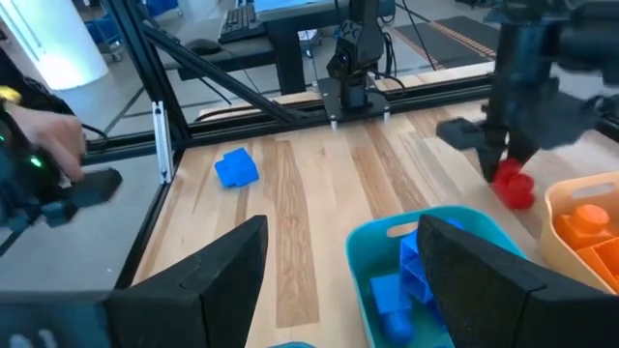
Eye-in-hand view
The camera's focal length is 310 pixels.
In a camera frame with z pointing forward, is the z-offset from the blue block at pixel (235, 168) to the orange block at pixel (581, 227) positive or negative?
negative
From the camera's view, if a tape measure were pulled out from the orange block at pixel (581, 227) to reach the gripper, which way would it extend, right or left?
left
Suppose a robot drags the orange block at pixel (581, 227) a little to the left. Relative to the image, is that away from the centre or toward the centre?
toward the centre
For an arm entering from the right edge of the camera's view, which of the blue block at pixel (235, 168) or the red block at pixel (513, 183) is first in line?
the red block
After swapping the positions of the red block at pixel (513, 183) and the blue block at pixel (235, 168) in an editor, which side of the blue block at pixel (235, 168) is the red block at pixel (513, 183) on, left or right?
left
